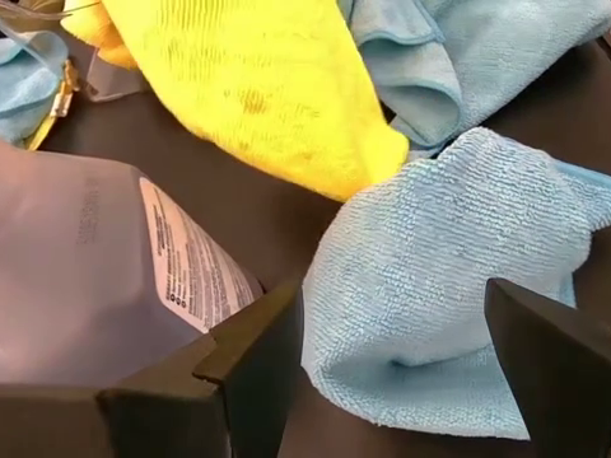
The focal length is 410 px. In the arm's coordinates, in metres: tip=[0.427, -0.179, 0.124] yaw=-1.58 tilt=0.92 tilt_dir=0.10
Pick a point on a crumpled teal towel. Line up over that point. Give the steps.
Crumpled teal towel: pixel (443, 293)
Where the gripper would land: (408, 379)
Gap right in the image ≈ 0.017 m
Gap up in the image ≈ 0.023 m
Image right, in the arm's axes = (cos(yaw), sin(yaw)) = (cos(-1.58), sin(-1.58)) = (-0.009, -1.000)
Image up, in the arm's axes = (-sin(yaw), cos(yaw)) = (1.000, -0.009)
Move = gap right × image right + gap up × image up = 0.017 × (-0.009, -1.000) + 0.023 × (1.000, -0.009) = (0.023, -0.017) m
Goal = tip + move = (0.427, -0.179) + (0.023, -0.017) = (0.450, -0.196) m
Length of the move = √(0.023² + (-0.017)²) = 0.029 m
Lined up before moving (within 0.02 m)? 0.029 ≥ 0.02, so no
